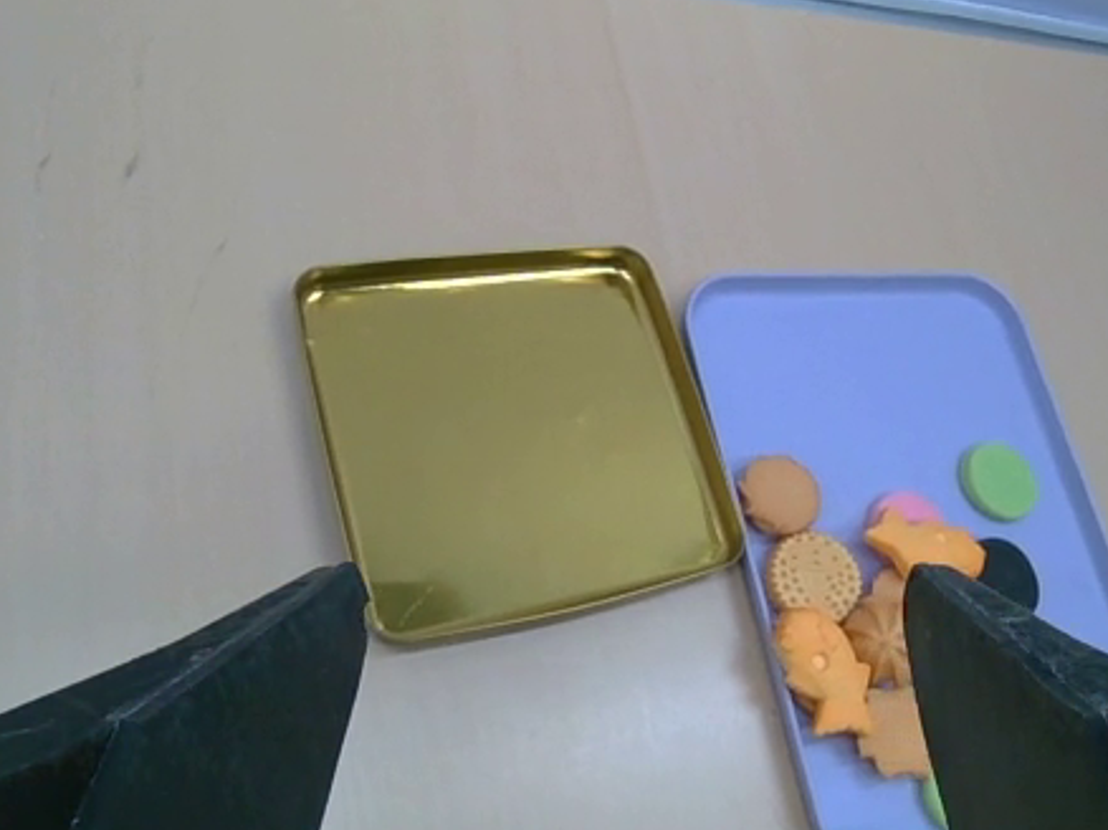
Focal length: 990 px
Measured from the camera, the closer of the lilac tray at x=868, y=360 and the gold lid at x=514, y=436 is the gold lid.
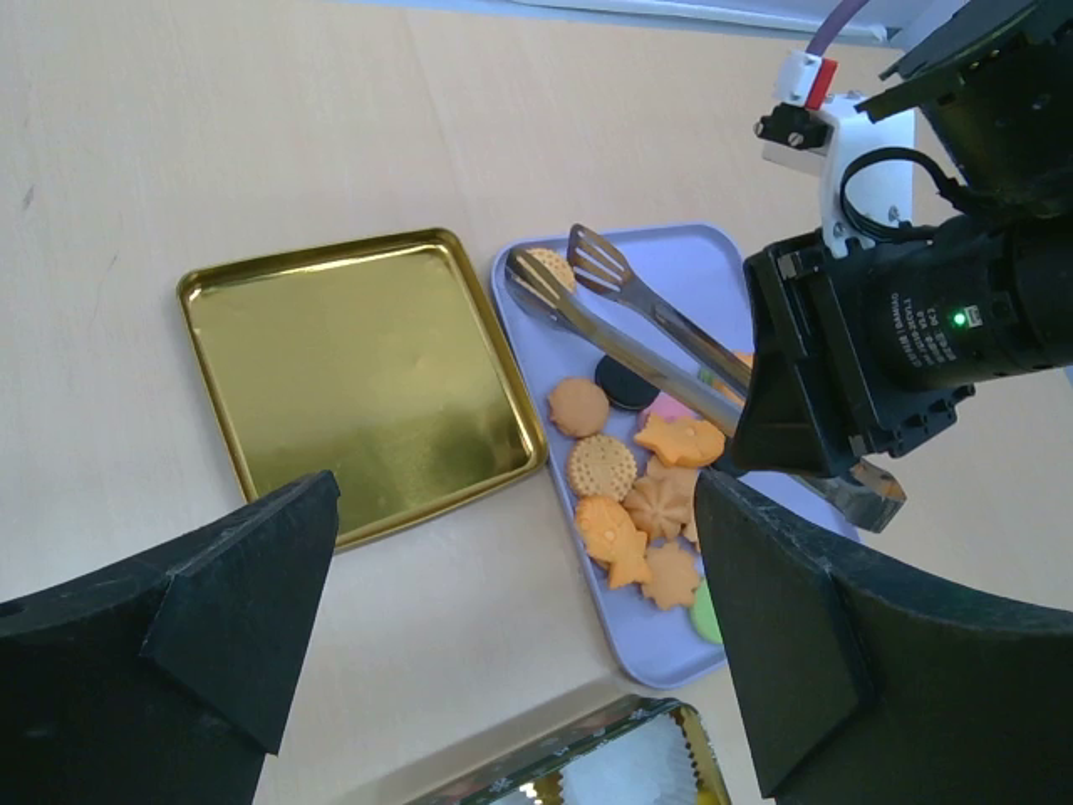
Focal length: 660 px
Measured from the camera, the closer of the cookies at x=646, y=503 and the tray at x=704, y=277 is the cookies.
